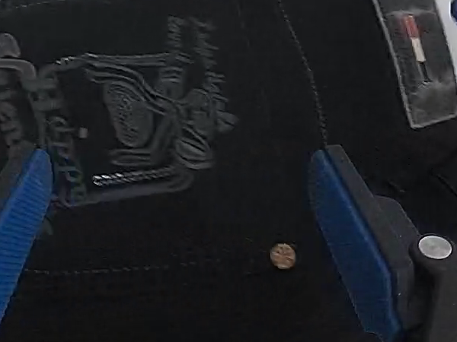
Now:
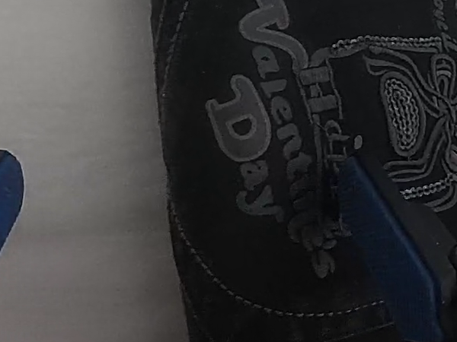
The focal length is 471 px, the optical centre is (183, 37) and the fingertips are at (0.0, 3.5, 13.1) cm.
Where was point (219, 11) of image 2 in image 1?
out of view
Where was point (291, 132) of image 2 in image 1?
[14, 126]
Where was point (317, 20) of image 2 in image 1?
[50, 50]
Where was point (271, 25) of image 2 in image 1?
[6, 55]
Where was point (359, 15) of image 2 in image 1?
[90, 43]
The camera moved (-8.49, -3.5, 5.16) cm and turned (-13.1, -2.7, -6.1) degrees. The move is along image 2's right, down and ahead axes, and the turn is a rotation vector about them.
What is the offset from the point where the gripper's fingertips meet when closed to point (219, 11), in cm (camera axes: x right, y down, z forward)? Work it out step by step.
In image 1: out of view, so can't triangulate
Depth by eye ~ 13.7 cm
Right of the camera = (x - centre x) * depth / focal length = (219 - 183) * 13.7 / 471 = 1.0 cm
Down from the camera = (y - centre y) * depth / focal length = (11 - 37) * 13.7 / 471 = -0.8 cm
From the fingertips = (right, down, depth) - fingertips = (1.0, -0.8, 13.7) - (0.0, 3.5, 13.1) = (1.0, -4.3, 0.6) cm
Between the fingers? no
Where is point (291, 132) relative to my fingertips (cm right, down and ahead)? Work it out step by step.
In image 1: (14, 126)
Lens distortion: noticeable, but triangulation still works here
Without the rotation = (14, 126) rotated by (13.1, 2.7, 6.1) degrees = (38, 0)
Parallax in x = 38 - 291 = -253 px
Pixels from centre = 38 - 183 = -145 px
Depth = (focal length * move right - pixels from centre * move ahead) / parallax = (471 * (-8.49) - (-145) * 5.16) / (-253) = (-3998.79 - (-748.2)) / (-253) = -3250.59 / (-253) = 12.8 cm
Right of the camera = (x - centre x) * depth / focal length = (291 - 183) * 12.8 / 471 = 2.9 cm
Down from the camera = (y - centre y) * depth / focal length = (132 - 37) * 12.8 / 471 = 2.6 cm
From the fingertips = (right, down, depth) - fingertips = (2.9, 2.6, 12.8) - (0.0, 3.5, 13.1) = (2.9, -0.9, -0.3) cm
Between the fingers? maybe
